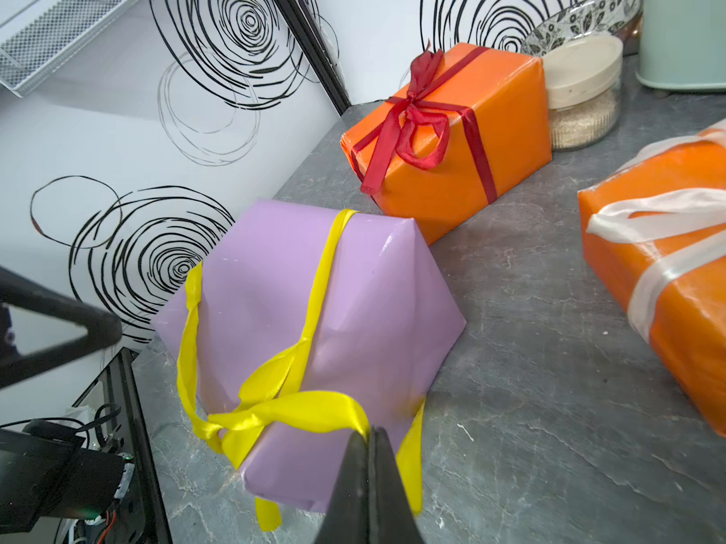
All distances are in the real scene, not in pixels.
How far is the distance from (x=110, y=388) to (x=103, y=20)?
568 millimetres

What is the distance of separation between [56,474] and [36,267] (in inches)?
14.39

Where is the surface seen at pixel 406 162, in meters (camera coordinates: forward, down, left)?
(0.284, -0.095, -0.041)

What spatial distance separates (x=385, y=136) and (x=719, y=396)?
28.1 centimetres

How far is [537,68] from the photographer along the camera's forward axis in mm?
268

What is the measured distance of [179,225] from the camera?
0.64 metres

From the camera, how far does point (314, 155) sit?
69.9 cm

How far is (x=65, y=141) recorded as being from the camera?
1.661ft

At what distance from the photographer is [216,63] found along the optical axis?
0.62 m

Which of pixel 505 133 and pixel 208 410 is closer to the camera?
pixel 208 410

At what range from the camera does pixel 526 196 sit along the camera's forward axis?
1.075 ft

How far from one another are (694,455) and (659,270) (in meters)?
0.10

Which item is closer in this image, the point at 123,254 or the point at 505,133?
the point at 505,133

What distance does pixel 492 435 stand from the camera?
0.22 m

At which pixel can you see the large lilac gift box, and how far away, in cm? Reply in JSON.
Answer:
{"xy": [365, 291], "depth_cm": 18.3}

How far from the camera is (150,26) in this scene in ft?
1.77

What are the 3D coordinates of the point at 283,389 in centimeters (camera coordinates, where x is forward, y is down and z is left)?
(15.6, 5.6, 4.0)

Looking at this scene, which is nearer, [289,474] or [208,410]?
[289,474]
